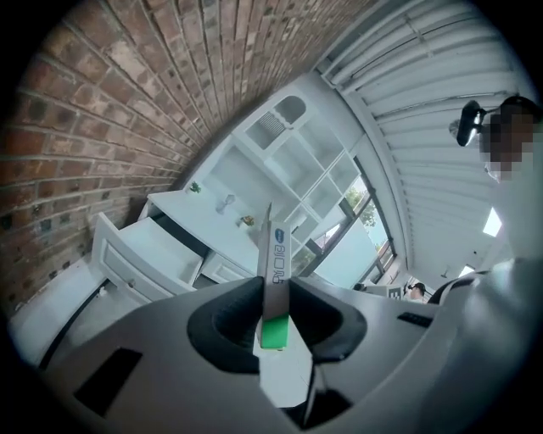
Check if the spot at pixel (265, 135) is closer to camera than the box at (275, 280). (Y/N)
N
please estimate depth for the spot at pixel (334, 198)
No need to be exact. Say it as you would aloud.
one hundred twelve centimetres
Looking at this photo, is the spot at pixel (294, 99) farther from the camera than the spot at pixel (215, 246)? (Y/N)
Y
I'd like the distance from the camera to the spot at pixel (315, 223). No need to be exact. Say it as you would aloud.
one hundred eleven centimetres
